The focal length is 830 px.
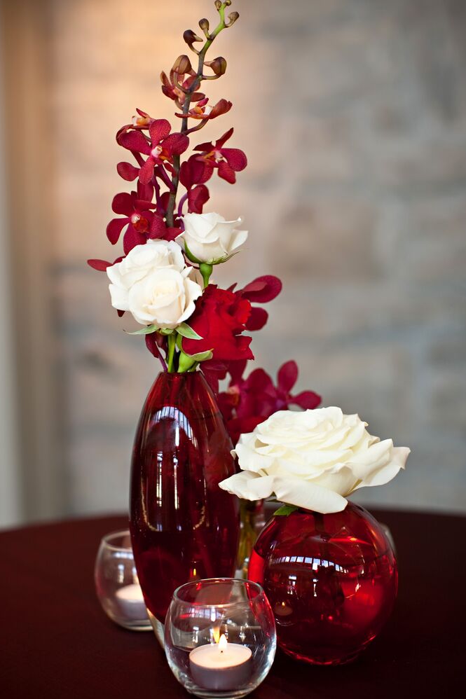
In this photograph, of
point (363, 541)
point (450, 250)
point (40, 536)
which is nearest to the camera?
point (363, 541)

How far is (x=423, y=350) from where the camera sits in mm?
2171

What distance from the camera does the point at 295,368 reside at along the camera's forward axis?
96 centimetres

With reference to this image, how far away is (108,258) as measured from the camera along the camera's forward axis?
2360 millimetres

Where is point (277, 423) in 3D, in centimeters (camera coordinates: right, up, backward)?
(4, -7, -78)

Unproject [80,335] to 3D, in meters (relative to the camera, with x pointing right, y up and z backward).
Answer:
(-0.44, 0.04, -2.40)

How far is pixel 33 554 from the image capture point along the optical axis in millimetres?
1164

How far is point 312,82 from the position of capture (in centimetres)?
216

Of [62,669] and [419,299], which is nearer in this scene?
[62,669]

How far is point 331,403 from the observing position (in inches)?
88.3

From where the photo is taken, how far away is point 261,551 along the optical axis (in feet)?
2.56

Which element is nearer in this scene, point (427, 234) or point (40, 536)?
point (40, 536)

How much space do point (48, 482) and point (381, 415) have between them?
3.24 feet

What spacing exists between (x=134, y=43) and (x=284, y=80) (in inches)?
17.3

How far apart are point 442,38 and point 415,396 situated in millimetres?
914

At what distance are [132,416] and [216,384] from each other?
151 centimetres

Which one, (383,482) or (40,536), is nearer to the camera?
(383,482)

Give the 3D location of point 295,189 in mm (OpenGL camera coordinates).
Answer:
(166, 427, -2199)

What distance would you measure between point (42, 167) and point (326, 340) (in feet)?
3.11

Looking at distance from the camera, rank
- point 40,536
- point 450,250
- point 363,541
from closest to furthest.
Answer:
1. point 363,541
2. point 40,536
3. point 450,250

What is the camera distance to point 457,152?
2.08 metres

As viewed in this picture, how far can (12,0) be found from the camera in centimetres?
226

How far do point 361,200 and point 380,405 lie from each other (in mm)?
543
